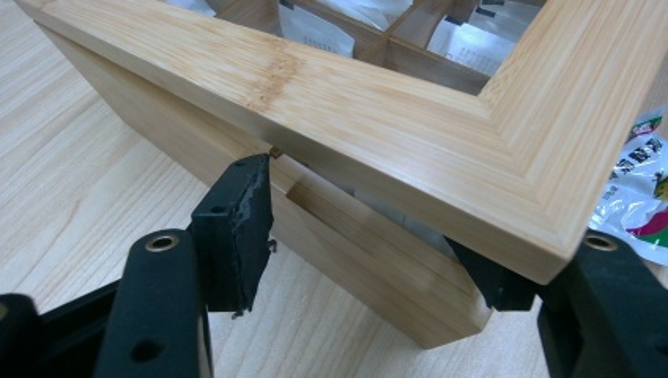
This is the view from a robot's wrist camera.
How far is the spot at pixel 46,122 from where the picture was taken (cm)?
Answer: 23.0cm.
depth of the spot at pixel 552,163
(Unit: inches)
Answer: 2.7in.
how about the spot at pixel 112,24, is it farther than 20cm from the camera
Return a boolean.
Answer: False
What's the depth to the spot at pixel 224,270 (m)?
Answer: 0.078m.
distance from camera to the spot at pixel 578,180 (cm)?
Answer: 6.5cm.
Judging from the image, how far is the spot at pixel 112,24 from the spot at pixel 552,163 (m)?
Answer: 0.146m.
